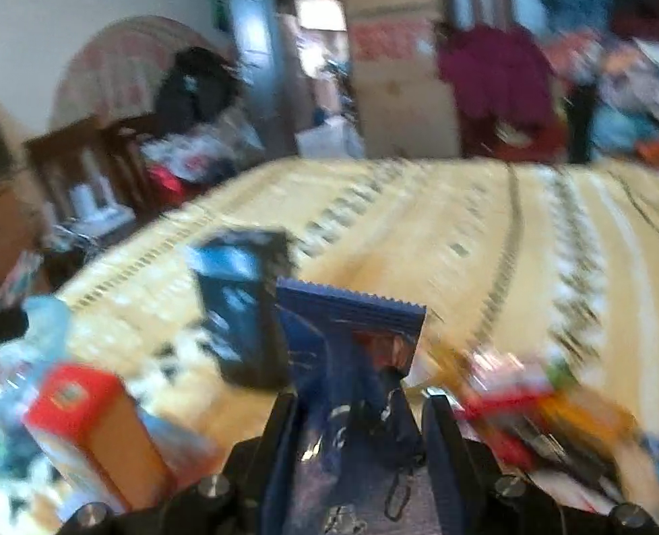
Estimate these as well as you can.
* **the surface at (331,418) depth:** 10.6 cm
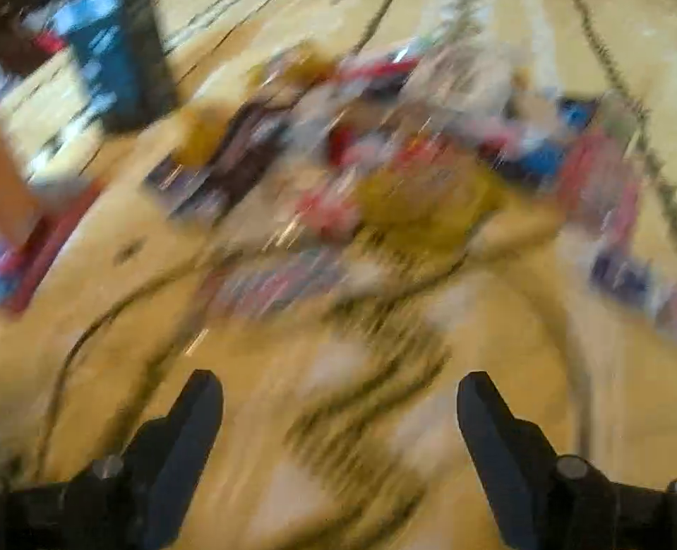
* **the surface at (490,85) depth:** 26.8 cm
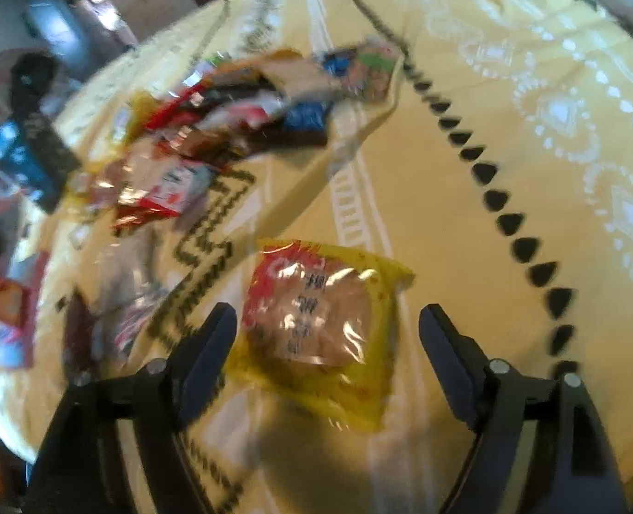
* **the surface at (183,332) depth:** 16.2 cm
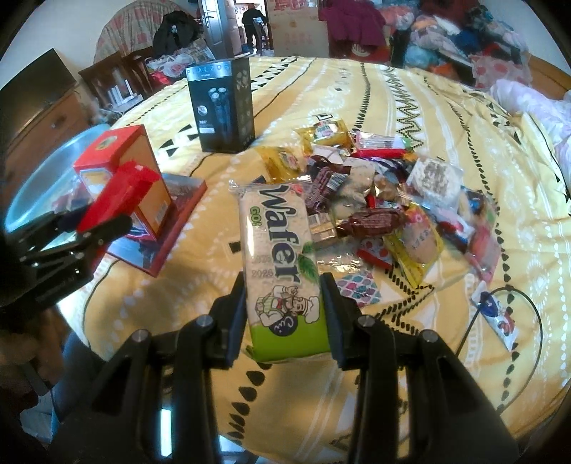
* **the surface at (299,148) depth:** 38.7 cm
